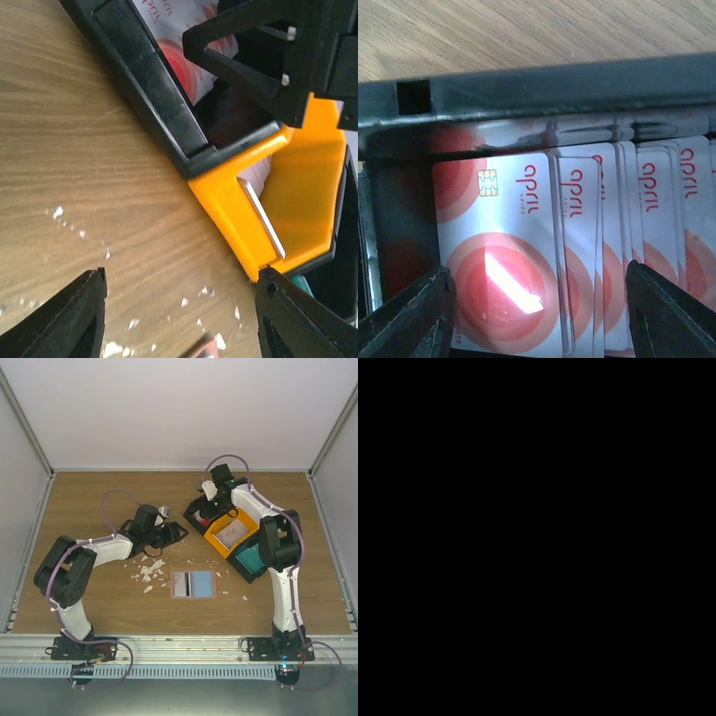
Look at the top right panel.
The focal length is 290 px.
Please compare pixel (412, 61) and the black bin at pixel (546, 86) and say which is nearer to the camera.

The black bin at pixel (546, 86).

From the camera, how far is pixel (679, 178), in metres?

~0.110 m.

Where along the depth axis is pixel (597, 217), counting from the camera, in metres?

~0.112 m.

